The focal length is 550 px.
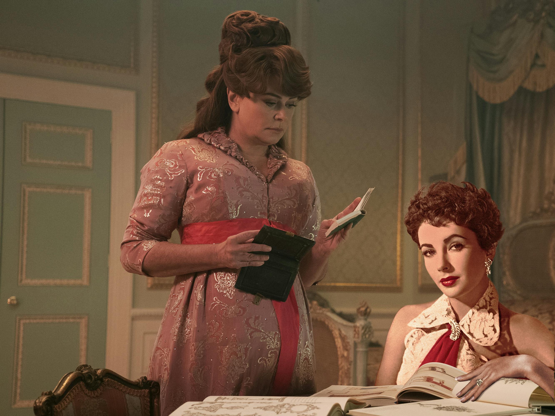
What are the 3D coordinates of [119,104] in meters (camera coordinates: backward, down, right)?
(-4.27, -0.82, -1.24)

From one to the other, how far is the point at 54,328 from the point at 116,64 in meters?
2.07

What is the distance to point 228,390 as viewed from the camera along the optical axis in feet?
3.95

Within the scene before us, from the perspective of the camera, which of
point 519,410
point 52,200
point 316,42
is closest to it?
point 519,410

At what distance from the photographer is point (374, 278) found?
4.98 metres

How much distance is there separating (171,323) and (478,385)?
67cm

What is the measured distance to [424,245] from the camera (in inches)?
54.7

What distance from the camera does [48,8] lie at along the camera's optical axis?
164 inches

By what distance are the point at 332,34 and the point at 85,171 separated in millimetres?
2540

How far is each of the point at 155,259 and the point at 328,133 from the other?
12.7 feet

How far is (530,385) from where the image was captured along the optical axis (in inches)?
38.8

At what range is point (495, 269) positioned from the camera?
14.0 feet

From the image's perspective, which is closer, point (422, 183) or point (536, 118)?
point (536, 118)

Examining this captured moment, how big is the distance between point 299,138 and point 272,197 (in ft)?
11.6

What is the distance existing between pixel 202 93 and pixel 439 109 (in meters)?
2.34

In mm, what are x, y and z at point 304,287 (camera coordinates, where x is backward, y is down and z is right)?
(-1429, 209, 71)

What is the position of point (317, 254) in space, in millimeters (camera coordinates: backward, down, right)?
(-1411, 120, 104)

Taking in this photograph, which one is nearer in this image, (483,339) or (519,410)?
(519,410)

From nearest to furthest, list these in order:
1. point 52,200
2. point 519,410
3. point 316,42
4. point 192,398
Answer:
point 519,410 → point 192,398 → point 52,200 → point 316,42

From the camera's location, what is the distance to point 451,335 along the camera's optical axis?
51.7 inches

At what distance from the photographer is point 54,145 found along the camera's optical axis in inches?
160

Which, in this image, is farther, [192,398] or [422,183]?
[422,183]

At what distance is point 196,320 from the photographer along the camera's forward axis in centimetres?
124
